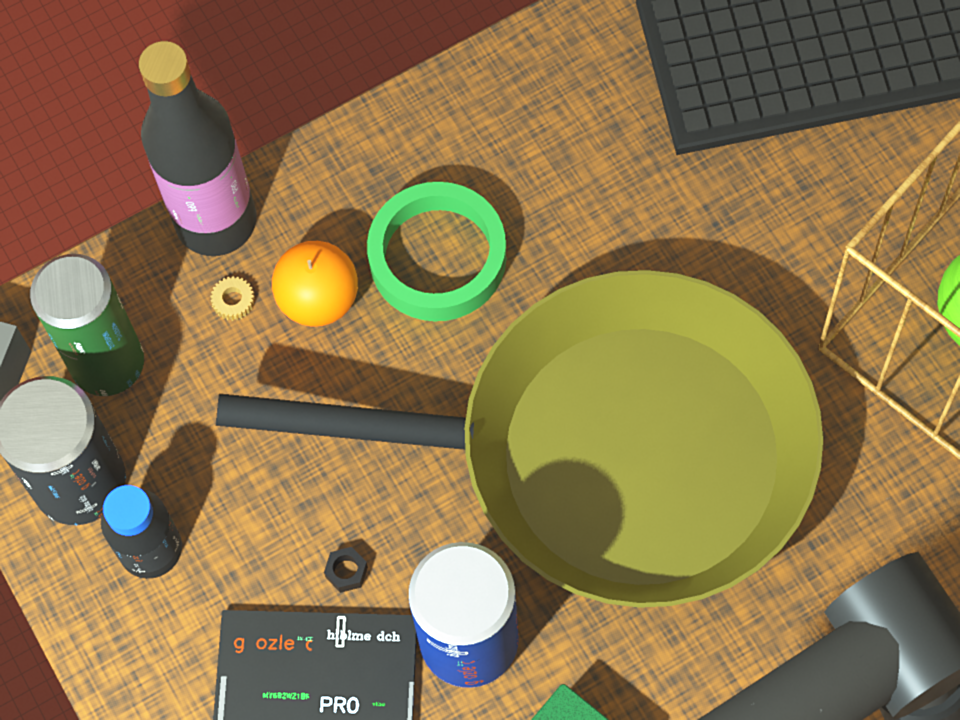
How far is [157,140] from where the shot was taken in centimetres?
148.4

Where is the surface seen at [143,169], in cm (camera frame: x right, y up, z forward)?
(-38.7, 21.9, 260.1)

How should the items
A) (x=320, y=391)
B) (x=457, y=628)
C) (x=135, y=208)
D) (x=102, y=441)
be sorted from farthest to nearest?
(x=135, y=208)
(x=320, y=391)
(x=102, y=441)
(x=457, y=628)

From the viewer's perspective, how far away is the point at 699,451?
5.100ft

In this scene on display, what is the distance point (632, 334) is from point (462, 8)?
1.15m

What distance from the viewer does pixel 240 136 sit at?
8.569 ft

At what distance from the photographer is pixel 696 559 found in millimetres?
1526

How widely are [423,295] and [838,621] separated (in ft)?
1.71

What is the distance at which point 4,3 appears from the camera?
268.8 centimetres

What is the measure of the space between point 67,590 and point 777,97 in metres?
0.61

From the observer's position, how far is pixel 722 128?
1634 mm

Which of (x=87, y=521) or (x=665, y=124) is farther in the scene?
(x=665, y=124)

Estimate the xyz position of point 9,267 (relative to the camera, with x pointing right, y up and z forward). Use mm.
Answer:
(-533, 105, 2561)

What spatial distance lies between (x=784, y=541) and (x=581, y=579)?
0.14 m

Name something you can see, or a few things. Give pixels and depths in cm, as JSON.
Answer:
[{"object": "can", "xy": [87, 324], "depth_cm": 146.9}, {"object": "nut", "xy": [342, 557], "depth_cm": 153.0}]

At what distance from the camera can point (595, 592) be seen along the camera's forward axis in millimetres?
1484

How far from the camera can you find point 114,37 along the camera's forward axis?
8.746ft

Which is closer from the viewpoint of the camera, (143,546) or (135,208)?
(143,546)
